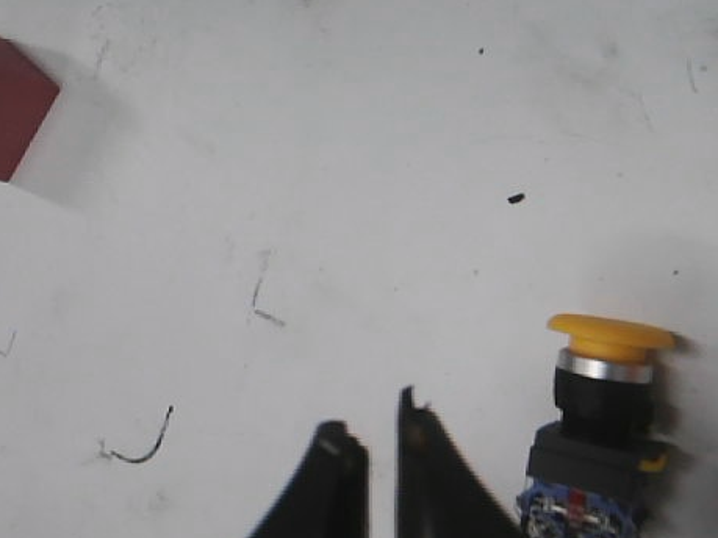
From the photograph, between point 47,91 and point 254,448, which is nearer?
point 254,448

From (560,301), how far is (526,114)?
0.070 metres

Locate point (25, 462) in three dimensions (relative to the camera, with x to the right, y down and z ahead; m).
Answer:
(-0.165, 0.095, 0.386)

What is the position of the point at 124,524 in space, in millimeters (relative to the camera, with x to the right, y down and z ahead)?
(-106, 116, 353)

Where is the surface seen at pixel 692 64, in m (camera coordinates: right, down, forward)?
(0.112, -0.069, 0.260)

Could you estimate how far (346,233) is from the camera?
315 millimetres

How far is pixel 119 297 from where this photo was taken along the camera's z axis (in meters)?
0.369

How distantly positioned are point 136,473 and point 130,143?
0.156 meters

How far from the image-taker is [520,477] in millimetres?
275

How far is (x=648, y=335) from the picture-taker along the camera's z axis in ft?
0.774

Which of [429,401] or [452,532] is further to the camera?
[429,401]

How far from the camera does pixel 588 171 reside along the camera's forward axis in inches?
10.72

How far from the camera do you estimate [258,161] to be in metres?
0.339

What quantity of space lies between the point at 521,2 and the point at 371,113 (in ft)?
0.234

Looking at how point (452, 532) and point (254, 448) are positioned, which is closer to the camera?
point (452, 532)

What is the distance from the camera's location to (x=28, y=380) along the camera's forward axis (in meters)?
0.391

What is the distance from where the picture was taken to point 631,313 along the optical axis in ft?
0.859

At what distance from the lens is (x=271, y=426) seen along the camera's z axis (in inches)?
12.70

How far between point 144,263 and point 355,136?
0.121 meters

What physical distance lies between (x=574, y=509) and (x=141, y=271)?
223mm

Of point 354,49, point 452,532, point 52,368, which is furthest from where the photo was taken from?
point 52,368

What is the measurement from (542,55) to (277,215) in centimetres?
12.6

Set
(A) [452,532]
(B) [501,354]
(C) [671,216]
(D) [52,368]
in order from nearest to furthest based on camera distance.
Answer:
(A) [452,532]
(C) [671,216]
(B) [501,354]
(D) [52,368]
